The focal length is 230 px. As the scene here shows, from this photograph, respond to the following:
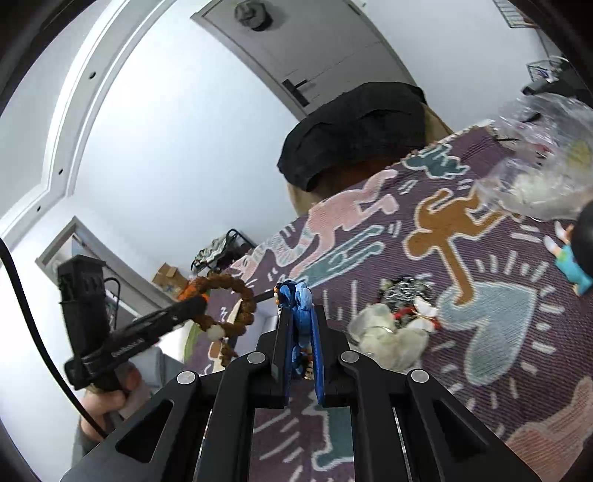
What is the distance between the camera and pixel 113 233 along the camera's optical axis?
6.783 ft

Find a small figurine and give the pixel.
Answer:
(570,260)

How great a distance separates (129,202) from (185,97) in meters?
1.240

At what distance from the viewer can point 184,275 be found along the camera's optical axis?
249.2cm

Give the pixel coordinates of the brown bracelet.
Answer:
(237,296)

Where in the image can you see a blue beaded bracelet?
(298, 296)

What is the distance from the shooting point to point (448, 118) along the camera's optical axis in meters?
1.059

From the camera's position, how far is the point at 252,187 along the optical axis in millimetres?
1770

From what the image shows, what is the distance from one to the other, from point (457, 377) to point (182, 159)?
2.032m

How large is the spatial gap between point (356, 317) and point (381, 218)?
190 millimetres

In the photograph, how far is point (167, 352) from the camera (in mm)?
2589

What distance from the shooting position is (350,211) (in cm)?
43.2

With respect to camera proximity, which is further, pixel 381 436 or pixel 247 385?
pixel 247 385

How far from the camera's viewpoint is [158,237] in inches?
83.22

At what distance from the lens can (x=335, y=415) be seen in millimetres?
200

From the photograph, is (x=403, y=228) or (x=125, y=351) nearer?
(x=125, y=351)

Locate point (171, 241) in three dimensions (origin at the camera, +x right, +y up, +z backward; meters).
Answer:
(-1.367, 0.145, -2.153)

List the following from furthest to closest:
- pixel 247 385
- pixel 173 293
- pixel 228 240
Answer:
1. pixel 173 293
2. pixel 228 240
3. pixel 247 385

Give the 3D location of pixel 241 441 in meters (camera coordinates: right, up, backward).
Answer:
(-0.015, -0.047, -0.042)
